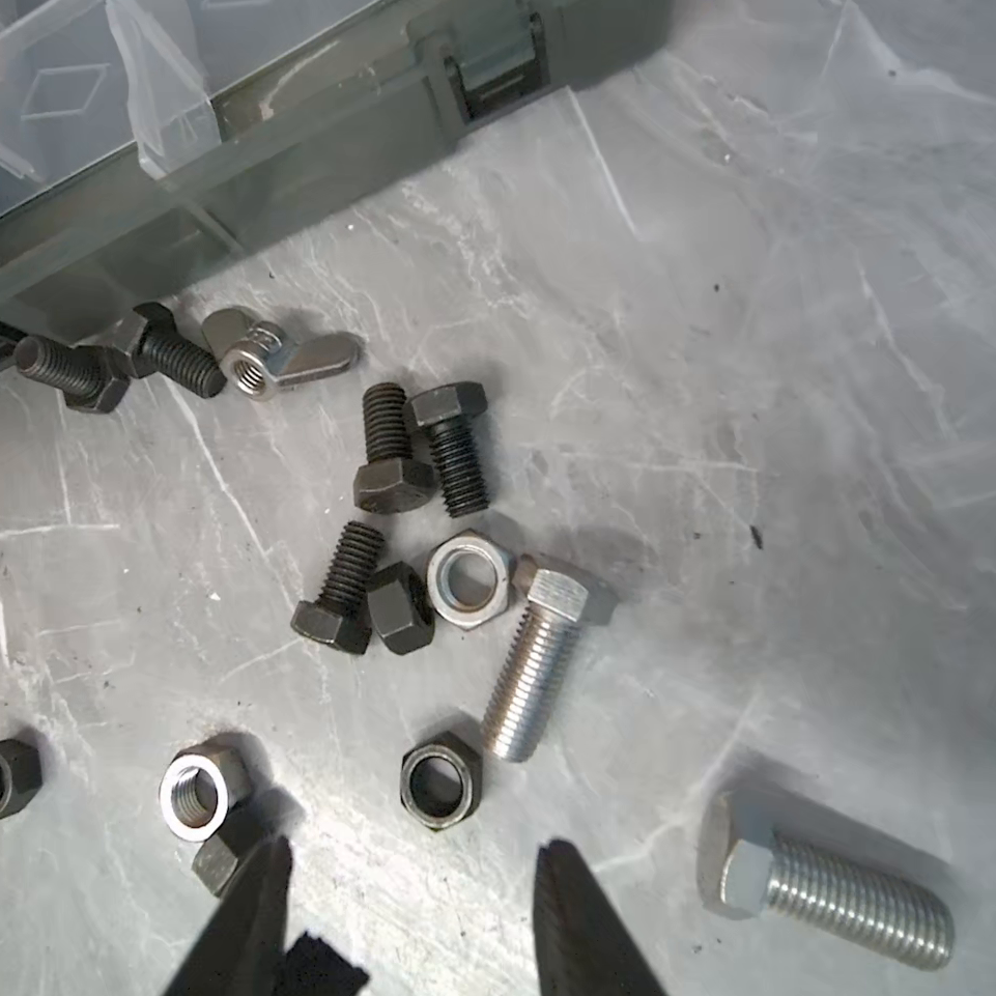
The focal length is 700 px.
1. Sweeping upward from the bottom border of the picture, would the silver nut located at column 201, row 791 be reached before the black bolts located at column 395, row 485?
A. no
B. yes
B
2. Which direction, right or left, do you sweep the small black nut located at column 212, row 861 to get it closer to the gripper, as the camera sees it?
A. right
B. left
A
3. Suppose the photo is turned upside down. Does the black bolts located at column 395, row 485 end up nearer the bottom than the silver nut located at column 201, row 791?
A. no
B. yes
B
4. To carry something from the small black nut located at column 212, row 861 over to the black bolts located at column 395, row 485, which direction in the camera image does the arm travel, left or right?
A. right
B. left
A
5. After spinning the image a half circle, would the silver nut located at column 201, row 791 lie left or right of centre?
A. left
B. right
B
